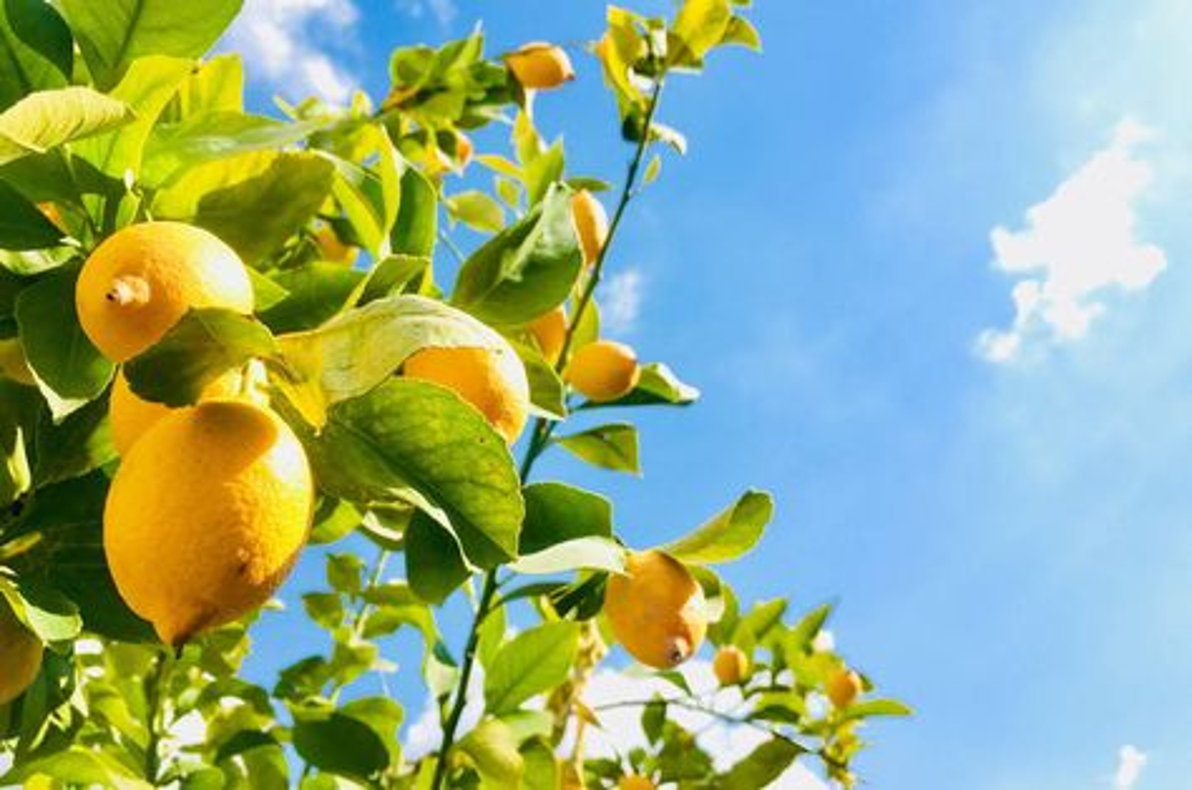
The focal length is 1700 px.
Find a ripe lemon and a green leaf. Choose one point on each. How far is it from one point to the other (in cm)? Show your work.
Ripe lemon: pixel (207, 517), depth ≈ 55.0 cm
Green leaf: pixel (426, 464), depth ≈ 59.1 cm
Difference across the image ≈ 6.9 cm
Depth difference = 59.1 − 55.0 = 4.1 cm
Distance = √(difference across the image² + depth difference²) = √(6.9² + 4.1²) = 8.0 cm
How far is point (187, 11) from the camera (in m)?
0.711
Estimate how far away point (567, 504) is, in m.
0.739
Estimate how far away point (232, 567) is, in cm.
55.2
